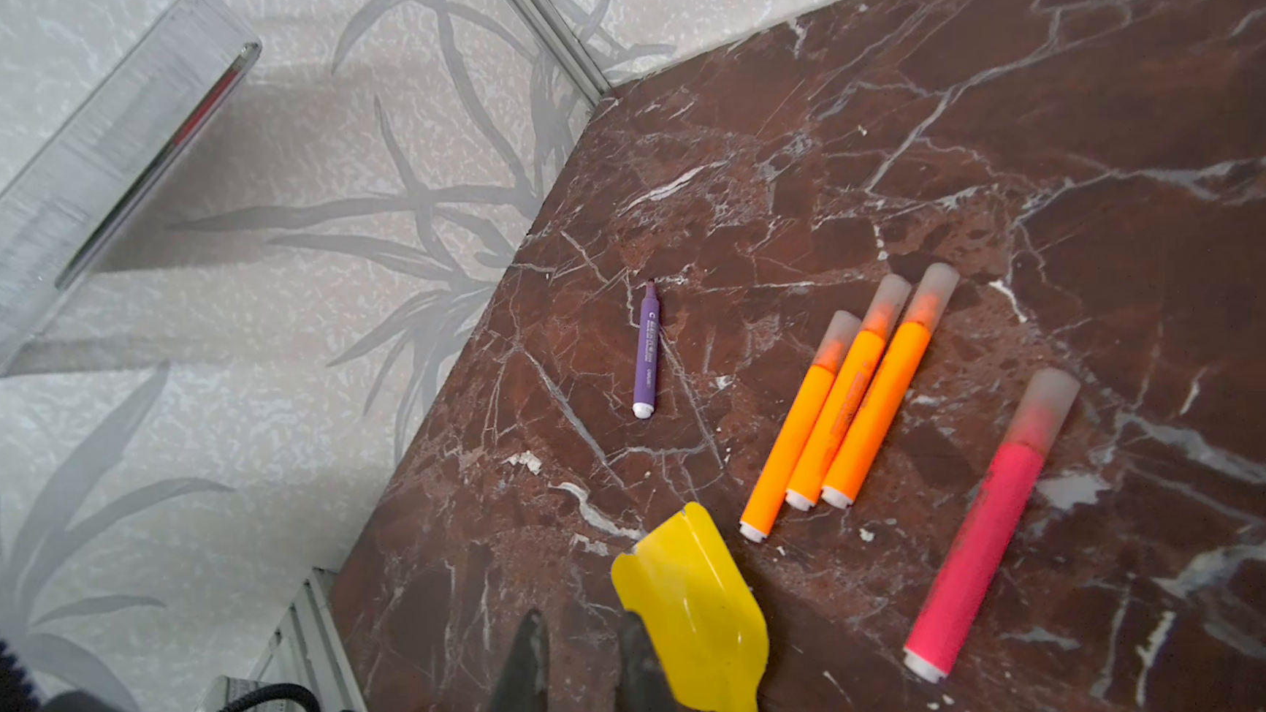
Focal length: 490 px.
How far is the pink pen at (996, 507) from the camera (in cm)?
19.3
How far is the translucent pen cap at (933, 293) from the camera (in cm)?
26.0
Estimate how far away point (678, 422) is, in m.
0.35
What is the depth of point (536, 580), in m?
0.37
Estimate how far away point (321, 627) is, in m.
0.53
